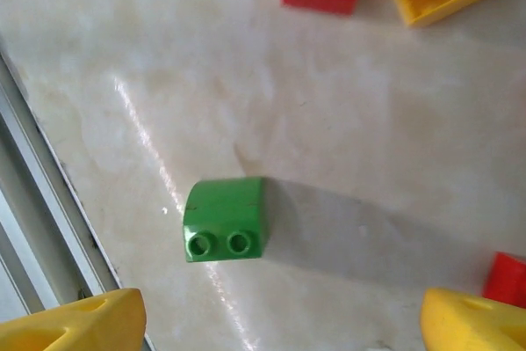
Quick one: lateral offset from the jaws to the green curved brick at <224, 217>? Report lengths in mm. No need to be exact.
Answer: left by 23 mm
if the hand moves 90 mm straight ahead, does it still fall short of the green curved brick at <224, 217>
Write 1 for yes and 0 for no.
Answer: 0
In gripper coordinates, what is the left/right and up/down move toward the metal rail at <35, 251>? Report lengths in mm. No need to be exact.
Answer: left by 127 mm, down by 39 mm
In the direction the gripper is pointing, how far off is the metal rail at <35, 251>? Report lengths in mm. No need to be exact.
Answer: 73 mm
